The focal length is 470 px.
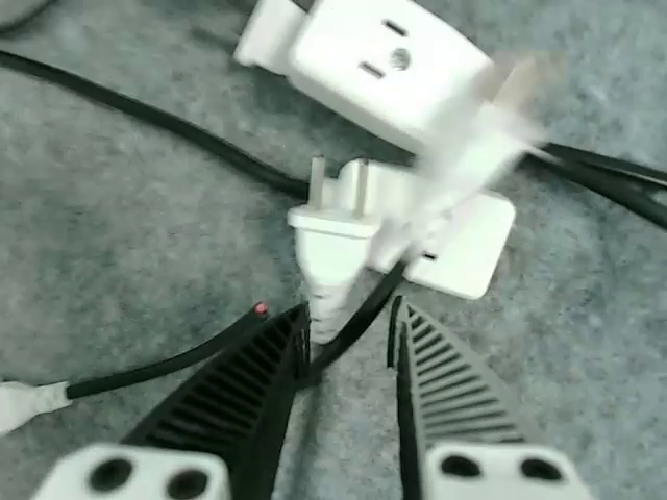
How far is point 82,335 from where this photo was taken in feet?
0.623

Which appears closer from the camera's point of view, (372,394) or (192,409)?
(192,409)

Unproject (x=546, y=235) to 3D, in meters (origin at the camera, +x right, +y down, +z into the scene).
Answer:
(0.065, -0.004, 0.144)

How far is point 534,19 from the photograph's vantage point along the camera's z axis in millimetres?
131

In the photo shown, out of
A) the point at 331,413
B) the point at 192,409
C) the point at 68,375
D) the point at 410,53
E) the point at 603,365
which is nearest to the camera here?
the point at 192,409

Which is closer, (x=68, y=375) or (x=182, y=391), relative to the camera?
(x=182, y=391)

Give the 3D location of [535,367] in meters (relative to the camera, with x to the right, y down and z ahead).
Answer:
(0.066, 0.038, 0.154)

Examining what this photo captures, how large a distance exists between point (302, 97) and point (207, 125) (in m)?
0.034

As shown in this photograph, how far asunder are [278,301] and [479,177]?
0.270ft

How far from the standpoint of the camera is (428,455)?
74 mm

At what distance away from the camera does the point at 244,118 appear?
156 mm

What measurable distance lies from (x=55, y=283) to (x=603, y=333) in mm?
198

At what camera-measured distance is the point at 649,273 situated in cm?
14.0

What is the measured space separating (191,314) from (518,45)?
140 millimetres

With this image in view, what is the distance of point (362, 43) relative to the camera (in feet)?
0.388

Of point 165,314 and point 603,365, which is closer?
point 603,365

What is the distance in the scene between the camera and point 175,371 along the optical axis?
183 mm

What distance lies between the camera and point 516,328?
153 millimetres

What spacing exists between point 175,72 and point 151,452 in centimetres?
12.5

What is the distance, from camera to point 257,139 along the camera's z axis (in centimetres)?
15.6

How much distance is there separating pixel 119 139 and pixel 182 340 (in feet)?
0.253

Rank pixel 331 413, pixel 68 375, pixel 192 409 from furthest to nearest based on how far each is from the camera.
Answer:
1. pixel 68 375
2. pixel 331 413
3. pixel 192 409

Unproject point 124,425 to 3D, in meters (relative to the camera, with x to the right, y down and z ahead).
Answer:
(-0.087, 0.073, 0.197)
